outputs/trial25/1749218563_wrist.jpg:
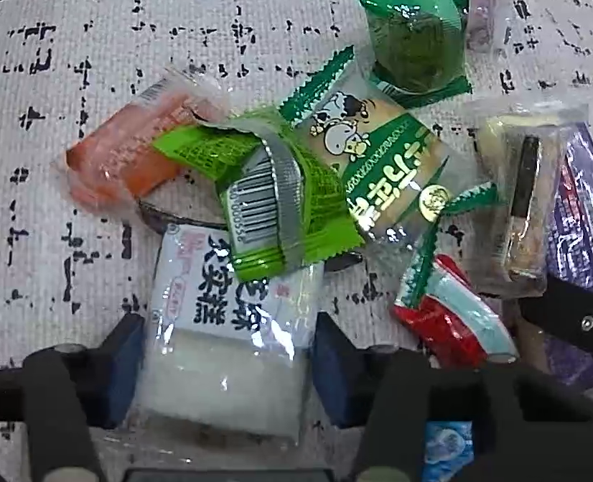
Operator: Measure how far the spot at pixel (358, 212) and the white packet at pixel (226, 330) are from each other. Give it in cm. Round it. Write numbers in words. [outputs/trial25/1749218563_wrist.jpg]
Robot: Six centimetres.
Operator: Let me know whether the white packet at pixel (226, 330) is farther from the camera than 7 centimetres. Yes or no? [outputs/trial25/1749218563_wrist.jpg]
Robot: Yes.
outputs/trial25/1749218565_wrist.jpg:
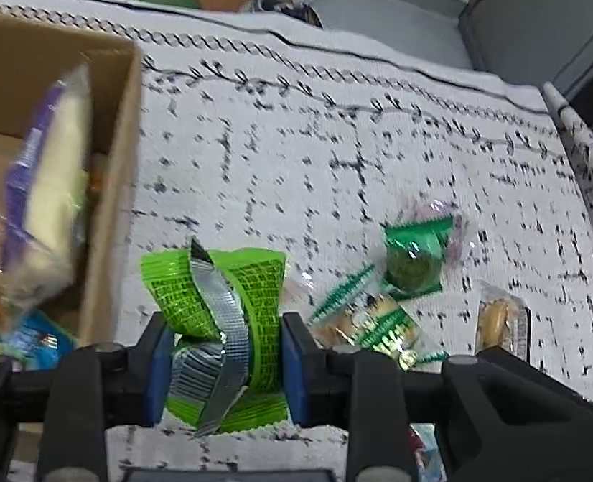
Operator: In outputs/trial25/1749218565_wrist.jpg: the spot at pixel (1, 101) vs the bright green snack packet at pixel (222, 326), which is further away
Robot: The spot at pixel (1, 101).
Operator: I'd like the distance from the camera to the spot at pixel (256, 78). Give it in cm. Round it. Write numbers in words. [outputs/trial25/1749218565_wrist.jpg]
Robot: Thirty-nine centimetres.
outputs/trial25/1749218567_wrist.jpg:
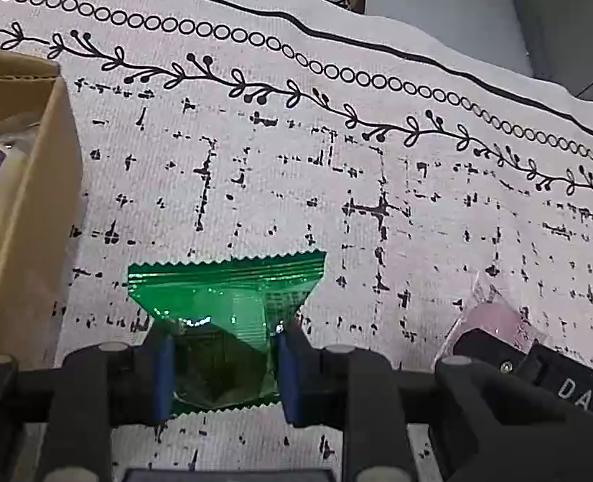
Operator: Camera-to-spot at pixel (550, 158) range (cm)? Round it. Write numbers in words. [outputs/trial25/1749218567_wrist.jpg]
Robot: Thirty-six centimetres.
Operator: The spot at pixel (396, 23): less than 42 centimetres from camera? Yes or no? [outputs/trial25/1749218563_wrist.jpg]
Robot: Yes.
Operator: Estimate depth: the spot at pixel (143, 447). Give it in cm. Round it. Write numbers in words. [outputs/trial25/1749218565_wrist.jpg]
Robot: Twenty-five centimetres.
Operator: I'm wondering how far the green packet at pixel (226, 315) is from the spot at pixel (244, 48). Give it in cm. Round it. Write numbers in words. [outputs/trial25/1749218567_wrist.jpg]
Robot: Twenty-one centimetres.
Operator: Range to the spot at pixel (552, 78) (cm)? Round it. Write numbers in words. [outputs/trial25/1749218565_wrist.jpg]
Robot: One hundred twelve centimetres.
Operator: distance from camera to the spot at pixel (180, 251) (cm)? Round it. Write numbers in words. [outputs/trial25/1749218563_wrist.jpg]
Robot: Fourteen centimetres.
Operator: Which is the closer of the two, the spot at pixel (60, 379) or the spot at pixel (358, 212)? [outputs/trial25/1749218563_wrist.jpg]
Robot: The spot at pixel (60, 379).
